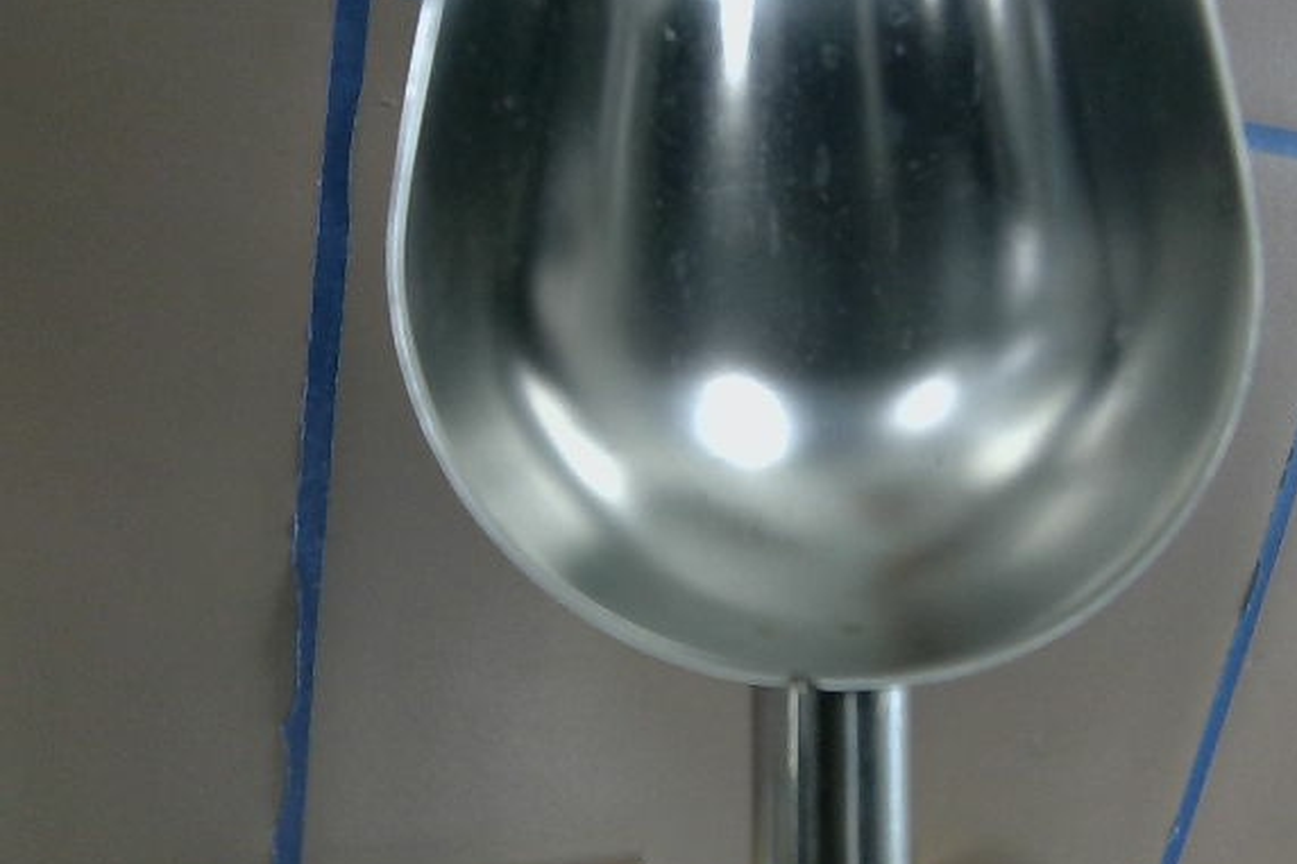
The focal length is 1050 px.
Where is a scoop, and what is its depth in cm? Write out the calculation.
Location: (824, 250)
Endpoints: (409, 385), (1243, 385)
Apparent span = 1243 - 409 = 834 px
Actual span ≈ 8.7 cm
Distance from the camera = focal length * actual span / apparent span = 1050 * 8.7 / 834 = 11.0 cm
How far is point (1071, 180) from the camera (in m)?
0.12
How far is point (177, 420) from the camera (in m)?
0.33
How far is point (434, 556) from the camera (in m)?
0.37
